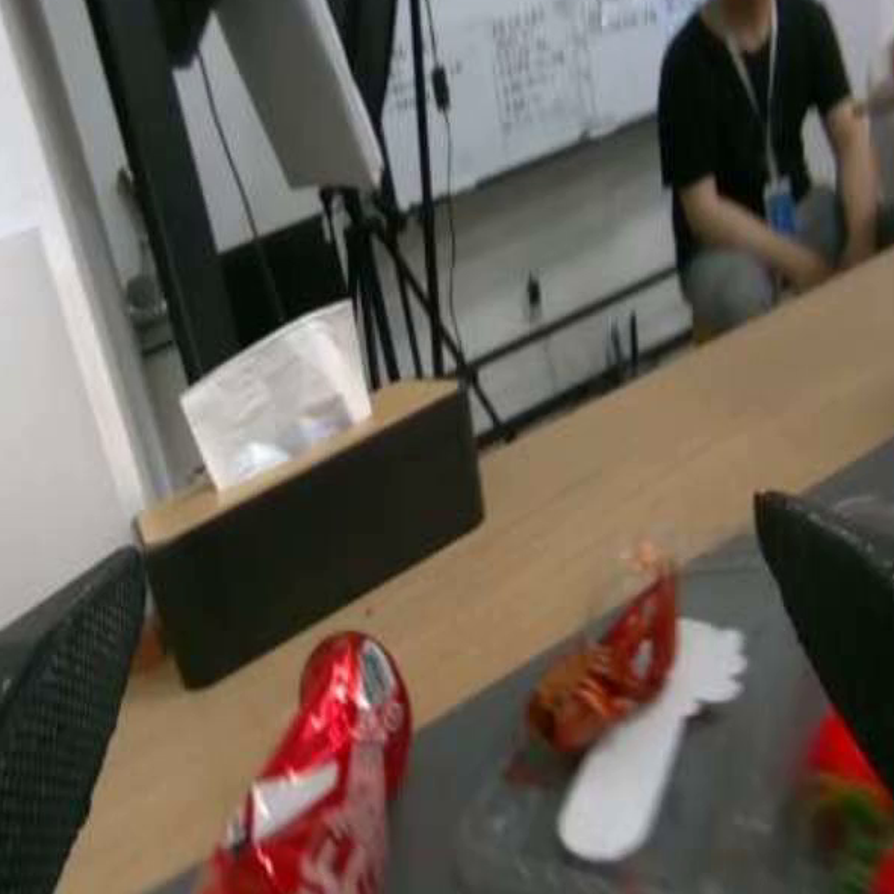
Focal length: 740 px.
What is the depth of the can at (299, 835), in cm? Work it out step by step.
Physical size ~ 5.5 cm
Edge pixels: (237, 815), (385, 863)
Apparent size = sqrt((385 - 237)**2 + (863 - 815)**2) = 156 px
Depth = focal length * physical size / apparent size = 740 * 5.5 / 156 = 26.1 cm
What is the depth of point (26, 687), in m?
0.087
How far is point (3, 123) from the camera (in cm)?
49.2
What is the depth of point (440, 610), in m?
0.445
